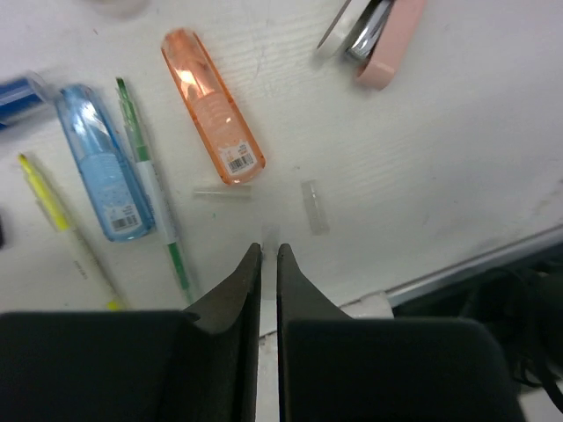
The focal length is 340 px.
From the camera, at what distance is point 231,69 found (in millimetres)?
190

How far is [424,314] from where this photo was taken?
0.756 feet

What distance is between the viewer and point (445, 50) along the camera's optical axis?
0.204 metres

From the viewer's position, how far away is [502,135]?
0.219 m

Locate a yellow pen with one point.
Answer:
[62,221]

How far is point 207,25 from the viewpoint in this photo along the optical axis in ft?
0.603

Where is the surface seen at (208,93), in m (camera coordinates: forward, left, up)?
(0.179, 0.041, 0.063)

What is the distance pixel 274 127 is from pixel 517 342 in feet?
0.665

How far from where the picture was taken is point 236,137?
18.4 centimetres

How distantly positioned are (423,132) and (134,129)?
0.169 meters

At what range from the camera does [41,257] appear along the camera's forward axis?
19.5 centimetres

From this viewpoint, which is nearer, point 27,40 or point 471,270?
point 27,40

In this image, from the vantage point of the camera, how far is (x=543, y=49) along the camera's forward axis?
21.2 centimetres

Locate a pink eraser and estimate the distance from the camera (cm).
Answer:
(388, 44), 17.6 cm

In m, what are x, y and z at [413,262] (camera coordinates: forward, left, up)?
(0.228, -0.085, -0.033)

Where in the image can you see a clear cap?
(313, 207)

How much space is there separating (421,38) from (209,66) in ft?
0.409

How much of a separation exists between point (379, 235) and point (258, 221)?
79 mm

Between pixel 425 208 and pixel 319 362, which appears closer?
pixel 319 362

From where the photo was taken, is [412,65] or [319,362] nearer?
[319,362]
